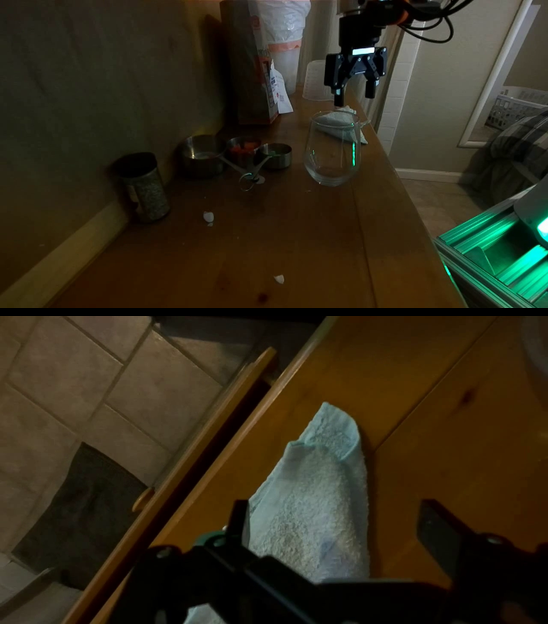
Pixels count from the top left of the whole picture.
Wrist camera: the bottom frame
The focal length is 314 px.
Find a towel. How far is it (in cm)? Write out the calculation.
Position in the image: (308, 504)
Endpoints: (254, 494), (366, 492)
Size in the image = sqrt((366 - 254)^2 + (494 - 492)^2) = 112 px
Physical size: about 8.7 cm
Distance = focal length * physical size / size in the image = 314 * 8.7 / 112 = 24.4 cm
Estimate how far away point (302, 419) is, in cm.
23.5
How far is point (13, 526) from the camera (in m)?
1.337
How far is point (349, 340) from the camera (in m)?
0.220
